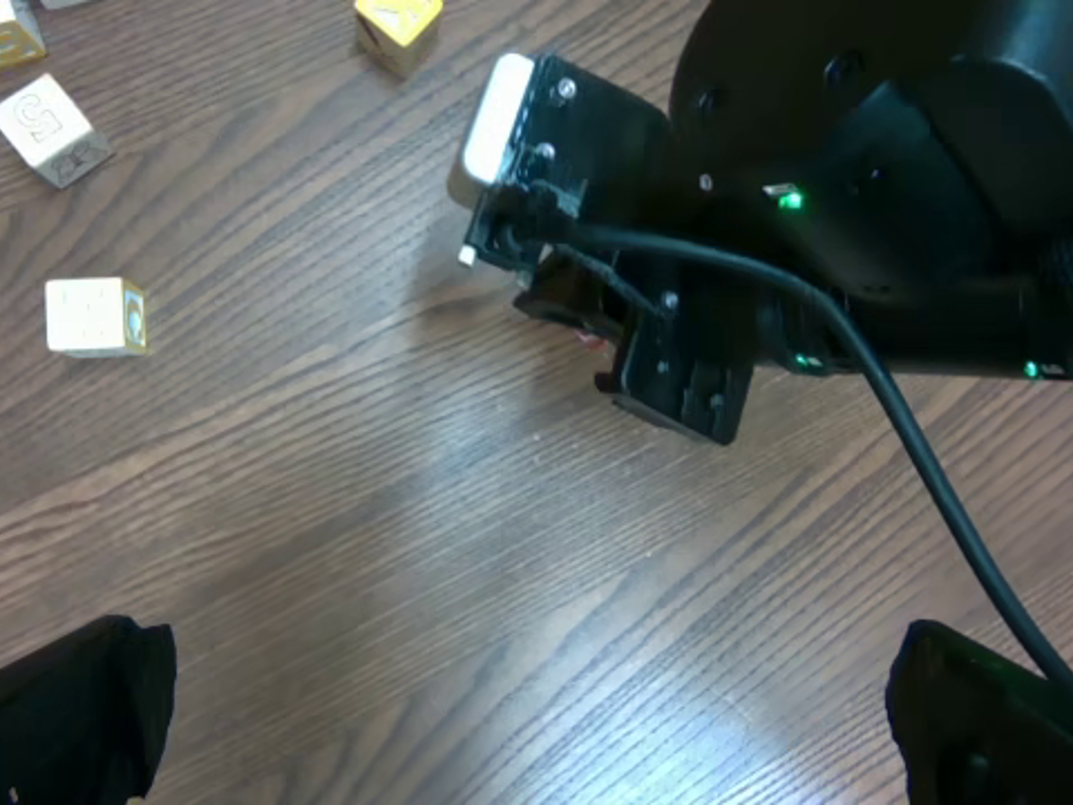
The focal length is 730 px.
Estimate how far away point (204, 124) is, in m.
0.34
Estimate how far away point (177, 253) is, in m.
0.34
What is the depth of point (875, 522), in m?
0.38
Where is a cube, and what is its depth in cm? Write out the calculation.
Location: (41, 121)
Edge pixels: (24, 155), (76, 110)
Size in pixels = sqrt((76 - 24)**2 + (155 - 110)**2) = 69 px
Actual size ~ 2.9 cm
Depth = focal length * actual size / size in pixels = 730 * 2.9 / 69 = 30.7 cm
